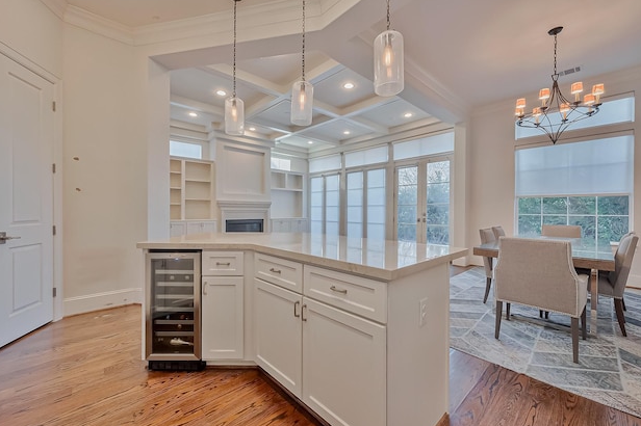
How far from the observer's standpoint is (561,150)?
4.43m

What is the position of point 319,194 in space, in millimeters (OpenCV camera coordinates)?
(-13, -569, 8689)

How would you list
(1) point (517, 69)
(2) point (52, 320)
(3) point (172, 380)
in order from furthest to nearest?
(1) point (517, 69) → (2) point (52, 320) → (3) point (172, 380)

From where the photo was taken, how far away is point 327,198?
849cm

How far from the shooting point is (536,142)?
182 inches

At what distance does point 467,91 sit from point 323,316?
185 inches

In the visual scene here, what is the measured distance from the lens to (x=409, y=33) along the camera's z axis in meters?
3.06

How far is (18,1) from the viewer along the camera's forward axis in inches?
93.8

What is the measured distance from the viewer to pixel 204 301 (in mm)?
1964

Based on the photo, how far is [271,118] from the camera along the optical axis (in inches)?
227

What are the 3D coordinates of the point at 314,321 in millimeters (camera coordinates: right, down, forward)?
(-29, 567, 1463)

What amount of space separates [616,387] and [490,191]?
392 cm

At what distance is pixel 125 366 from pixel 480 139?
6040 millimetres

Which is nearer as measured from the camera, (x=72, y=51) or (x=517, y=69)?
(x=72, y=51)

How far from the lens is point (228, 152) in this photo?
6.20 metres

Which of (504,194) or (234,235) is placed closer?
(234,235)

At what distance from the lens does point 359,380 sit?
1.25 metres

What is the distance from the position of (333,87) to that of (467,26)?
6.48 ft

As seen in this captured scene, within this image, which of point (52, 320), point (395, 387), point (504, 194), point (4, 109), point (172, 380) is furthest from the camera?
point (504, 194)

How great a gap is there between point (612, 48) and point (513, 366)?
3.96 m

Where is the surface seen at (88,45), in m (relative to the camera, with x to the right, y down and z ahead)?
(-2.49, -1.81, 2.99)

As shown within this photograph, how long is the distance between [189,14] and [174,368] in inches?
128

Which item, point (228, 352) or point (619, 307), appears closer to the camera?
point (228, 352)
